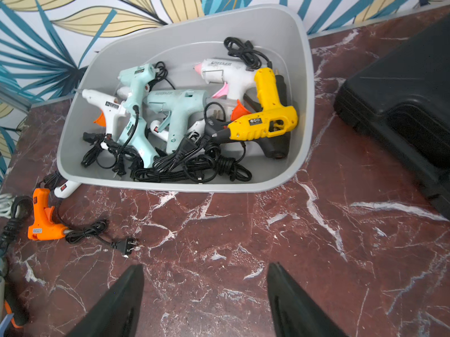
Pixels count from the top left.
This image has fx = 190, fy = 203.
(1) Which image half, left or right, should the arm drop a lid in so it shares a side with the part of the black case located at column 408, row 102?
Solution: Right.
(2) If the photo were rotated 180 degrees, which side would the black case located at column 408, row 102 end up on, left or right?
Solution: Left.
